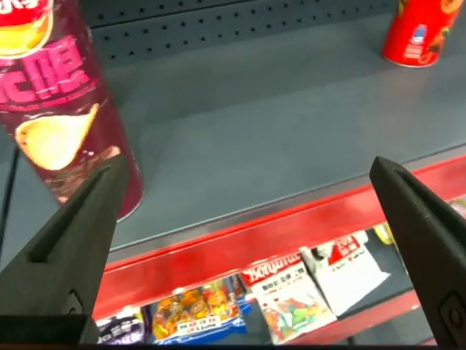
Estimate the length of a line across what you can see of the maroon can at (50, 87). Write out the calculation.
Actual size ~ 6.4 cm
Edge pixels: (2, 123), (96, 54)
Apparent size = sqrt((96 - 2)**2 + (123 - 54)**2) = 117 px
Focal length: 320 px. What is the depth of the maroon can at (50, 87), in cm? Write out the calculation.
Distance = focal length * actual size / apparent size = 320 * 6.4 / 117 = 17.5 cm
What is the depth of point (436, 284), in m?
0.089
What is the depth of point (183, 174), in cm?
27.9
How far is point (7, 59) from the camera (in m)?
0.150
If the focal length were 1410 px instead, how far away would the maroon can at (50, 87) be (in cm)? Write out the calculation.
Distance = focal length * actual size / apparent size = 1410 * 6.4 / 117 = 77.1 cm
